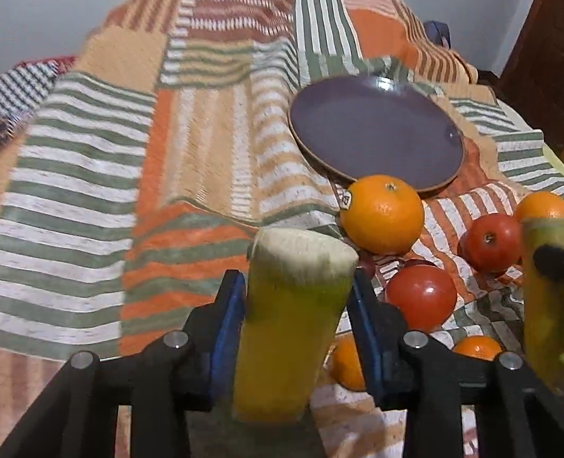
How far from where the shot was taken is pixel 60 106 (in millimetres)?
249

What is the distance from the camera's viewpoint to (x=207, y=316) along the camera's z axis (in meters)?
0.090

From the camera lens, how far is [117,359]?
0.073 meters

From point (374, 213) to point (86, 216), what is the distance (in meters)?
0.222

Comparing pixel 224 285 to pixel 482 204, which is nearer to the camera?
pixel 224 285

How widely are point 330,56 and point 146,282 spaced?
40.6 centimetres

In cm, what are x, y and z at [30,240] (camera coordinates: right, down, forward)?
(-19.2, 1.4, 19.4)

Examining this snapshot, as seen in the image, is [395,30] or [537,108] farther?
[537,108]

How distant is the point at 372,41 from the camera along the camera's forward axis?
458 mm

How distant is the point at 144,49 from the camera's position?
35.5 centimetres

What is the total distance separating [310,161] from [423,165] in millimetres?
113

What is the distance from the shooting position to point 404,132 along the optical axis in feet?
1.071

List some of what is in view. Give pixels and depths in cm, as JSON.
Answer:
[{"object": "yellow-green banana", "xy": [287, 346], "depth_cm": 10.8}, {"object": "bare purple plate", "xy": [376, 130], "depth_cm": 32.3}]

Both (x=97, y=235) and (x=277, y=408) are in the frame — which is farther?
(x=97, y=235)

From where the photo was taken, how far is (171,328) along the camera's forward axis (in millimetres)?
180

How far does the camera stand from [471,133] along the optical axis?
1.121ft

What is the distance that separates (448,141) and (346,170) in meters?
0.139

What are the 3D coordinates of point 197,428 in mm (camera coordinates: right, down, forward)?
(-47, 110, 150)
